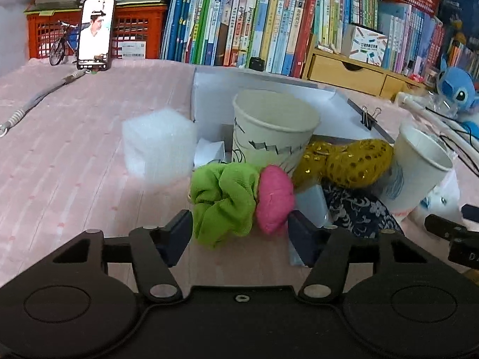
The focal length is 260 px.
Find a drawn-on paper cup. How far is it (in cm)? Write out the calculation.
Position in the image: (272, 131)
Edges: (233, 120), (309, 140)
Span in pixels = sqrt((309 - 233)^2 + (140 - 120)^2) = 79 px
Physical span ≈ 6.1 cm
Distance from the camera = focal length * physical span / span in pixels = 260 * 6.1 / 79 = 20.1 cm
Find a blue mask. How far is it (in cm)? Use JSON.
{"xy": [310, 204], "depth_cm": 22.2}
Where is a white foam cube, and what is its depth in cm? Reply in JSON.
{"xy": [158, 148], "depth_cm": 20.2}
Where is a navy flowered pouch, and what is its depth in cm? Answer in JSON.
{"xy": [360, 211], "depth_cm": 21.0}
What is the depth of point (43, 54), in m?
0.499
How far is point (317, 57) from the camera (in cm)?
62.2
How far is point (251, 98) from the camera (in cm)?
23.2
